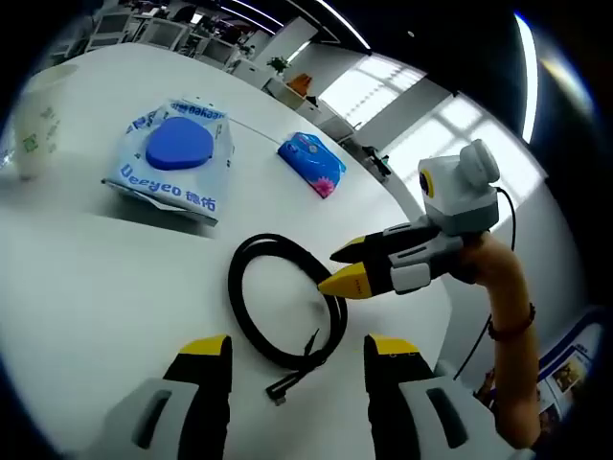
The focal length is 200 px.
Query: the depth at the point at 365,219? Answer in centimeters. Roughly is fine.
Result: Roughly 49 centimeters.
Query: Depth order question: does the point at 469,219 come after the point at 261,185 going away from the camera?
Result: No.
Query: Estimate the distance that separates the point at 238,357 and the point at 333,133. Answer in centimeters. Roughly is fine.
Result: Roughly 271 centimeters.
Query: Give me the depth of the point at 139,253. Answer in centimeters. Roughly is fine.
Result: Roughly 11 centimeters.
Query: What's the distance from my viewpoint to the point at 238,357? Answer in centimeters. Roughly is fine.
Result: Roughly 11 centimeters.
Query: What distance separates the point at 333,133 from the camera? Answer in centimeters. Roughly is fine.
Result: Roughly 235 centimeters.
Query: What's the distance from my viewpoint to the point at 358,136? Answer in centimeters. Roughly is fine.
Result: Roughly 280 centimeters.
